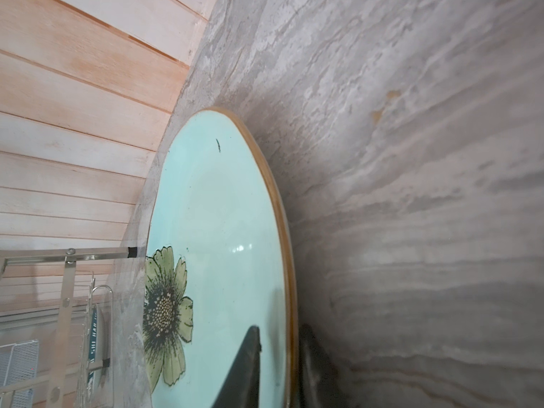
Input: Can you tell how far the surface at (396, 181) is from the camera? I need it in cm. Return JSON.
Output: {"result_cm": 7.5}
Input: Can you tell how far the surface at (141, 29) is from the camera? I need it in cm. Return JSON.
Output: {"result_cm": 22.5}
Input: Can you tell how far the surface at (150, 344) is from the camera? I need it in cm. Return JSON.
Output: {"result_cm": 20.3}
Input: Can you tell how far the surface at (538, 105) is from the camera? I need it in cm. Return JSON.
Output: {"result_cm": 5.1}
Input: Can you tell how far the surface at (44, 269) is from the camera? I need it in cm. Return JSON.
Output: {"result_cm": 59.8}
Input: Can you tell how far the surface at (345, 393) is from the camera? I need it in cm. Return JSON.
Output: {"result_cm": 8.4}
